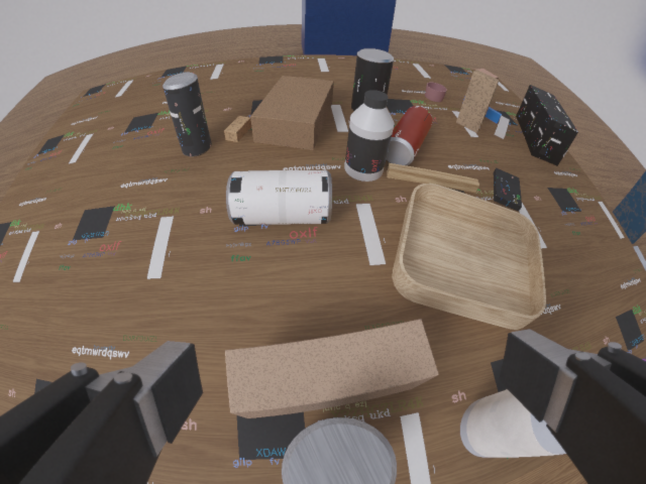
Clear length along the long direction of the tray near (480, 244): 0.188 m
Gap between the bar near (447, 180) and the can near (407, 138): 0.007 m
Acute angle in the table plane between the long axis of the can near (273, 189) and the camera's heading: 84°
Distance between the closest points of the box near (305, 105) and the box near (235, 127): 0.022 m
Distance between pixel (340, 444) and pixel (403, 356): 0.098 m
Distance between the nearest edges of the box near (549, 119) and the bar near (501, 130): 0.036 m
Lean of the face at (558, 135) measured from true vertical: 0°
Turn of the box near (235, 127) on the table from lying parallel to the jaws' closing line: 71°
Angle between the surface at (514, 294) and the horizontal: 0°
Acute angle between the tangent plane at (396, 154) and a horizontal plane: 90°
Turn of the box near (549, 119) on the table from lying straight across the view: 74°
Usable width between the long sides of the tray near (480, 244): 0.160 m
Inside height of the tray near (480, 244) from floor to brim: 0.030 m
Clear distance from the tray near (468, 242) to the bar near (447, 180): 0.036 m
